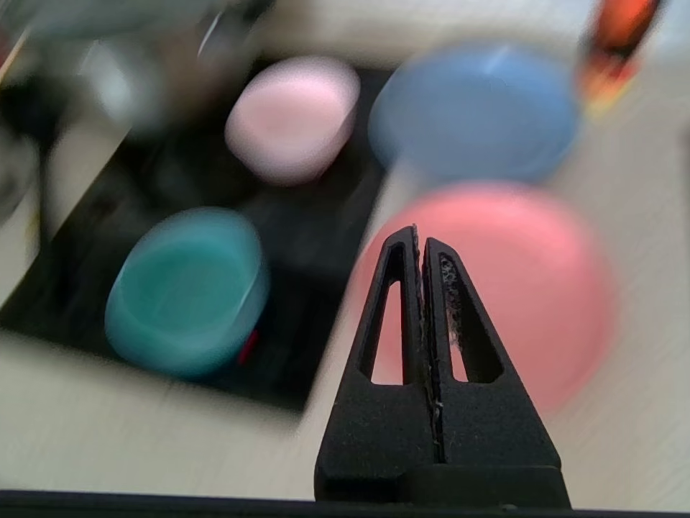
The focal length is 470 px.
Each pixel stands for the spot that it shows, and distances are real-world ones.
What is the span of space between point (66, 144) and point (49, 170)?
45mm

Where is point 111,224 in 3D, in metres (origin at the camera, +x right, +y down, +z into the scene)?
(-0.239, -0.035, 0.492)

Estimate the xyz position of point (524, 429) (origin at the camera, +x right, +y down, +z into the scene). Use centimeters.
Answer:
(3.1, 3.0, 7.9)

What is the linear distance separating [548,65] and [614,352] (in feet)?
1.166

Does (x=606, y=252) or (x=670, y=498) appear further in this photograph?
(x=606, y=252)

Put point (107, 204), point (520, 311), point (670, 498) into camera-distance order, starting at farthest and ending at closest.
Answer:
point (107, 204) > point (520, 311) > point (670, 498)

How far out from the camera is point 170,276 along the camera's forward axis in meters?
0.423

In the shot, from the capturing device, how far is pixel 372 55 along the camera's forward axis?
0.601m

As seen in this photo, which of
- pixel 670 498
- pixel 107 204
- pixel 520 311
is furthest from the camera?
pixel 107 204

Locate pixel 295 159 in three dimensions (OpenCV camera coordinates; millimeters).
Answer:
(-48, -101, 479)

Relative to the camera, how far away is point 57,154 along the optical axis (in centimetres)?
56.2

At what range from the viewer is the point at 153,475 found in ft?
1.168

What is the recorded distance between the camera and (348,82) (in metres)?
0.576

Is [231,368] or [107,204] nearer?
[231,368]

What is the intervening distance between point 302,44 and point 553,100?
1.104 ft

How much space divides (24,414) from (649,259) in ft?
1.794

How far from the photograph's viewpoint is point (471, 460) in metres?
0.073

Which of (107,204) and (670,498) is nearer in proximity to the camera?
(670,498)

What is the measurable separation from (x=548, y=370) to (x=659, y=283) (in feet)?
0.438

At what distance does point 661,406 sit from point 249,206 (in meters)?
0.400

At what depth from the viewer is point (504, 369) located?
0.091 meters

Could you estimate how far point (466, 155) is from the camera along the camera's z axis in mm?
482

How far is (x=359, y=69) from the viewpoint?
1.928 feet
